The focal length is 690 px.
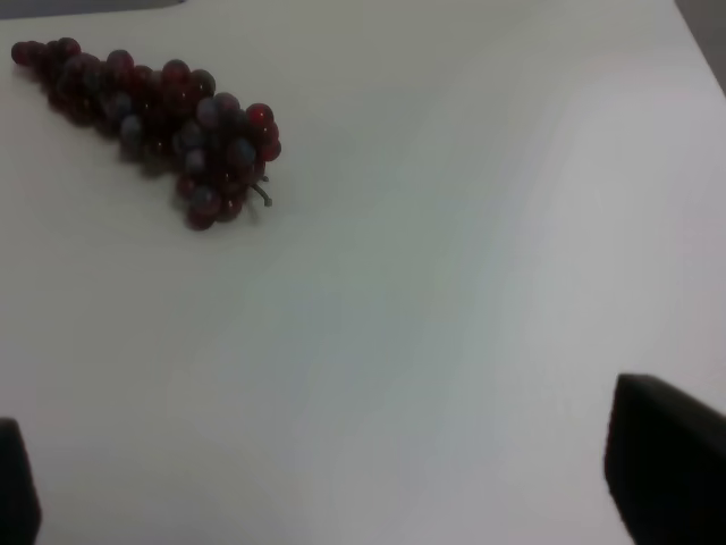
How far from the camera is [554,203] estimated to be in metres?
0.482

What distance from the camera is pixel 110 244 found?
464mm

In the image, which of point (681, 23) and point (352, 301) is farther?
point (681, 23)

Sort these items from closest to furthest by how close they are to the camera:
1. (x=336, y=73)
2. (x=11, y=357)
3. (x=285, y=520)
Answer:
(x=285, y=520) < (x=11, y=357) < (x=336, y=73)

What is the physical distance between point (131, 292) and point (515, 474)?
10.15 inches

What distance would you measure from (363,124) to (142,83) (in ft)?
0.522

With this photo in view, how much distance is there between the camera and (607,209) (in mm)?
479

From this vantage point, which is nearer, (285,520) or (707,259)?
(285,520)

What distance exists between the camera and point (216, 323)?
430 mm

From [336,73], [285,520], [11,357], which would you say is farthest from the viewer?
[336,73]

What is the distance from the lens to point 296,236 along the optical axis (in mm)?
468

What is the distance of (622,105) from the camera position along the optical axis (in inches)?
21.12

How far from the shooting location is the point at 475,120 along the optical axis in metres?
0.529

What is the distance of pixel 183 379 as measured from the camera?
0.409 meters

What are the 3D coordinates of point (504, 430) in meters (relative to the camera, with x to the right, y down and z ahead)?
(0.075, 0.080, 0.390)

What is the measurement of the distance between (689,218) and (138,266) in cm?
36.7

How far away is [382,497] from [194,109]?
25.8 centimetres

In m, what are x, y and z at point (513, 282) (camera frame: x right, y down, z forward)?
(0.092, -0.003, 0.446)

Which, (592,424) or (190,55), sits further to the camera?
(190,55)

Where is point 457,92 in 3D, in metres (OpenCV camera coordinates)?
(0.069, -0.152, 0.547)

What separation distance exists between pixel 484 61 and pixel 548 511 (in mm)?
361

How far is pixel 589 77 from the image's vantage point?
21.80 inches

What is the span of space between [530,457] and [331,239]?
18.9 centimetres
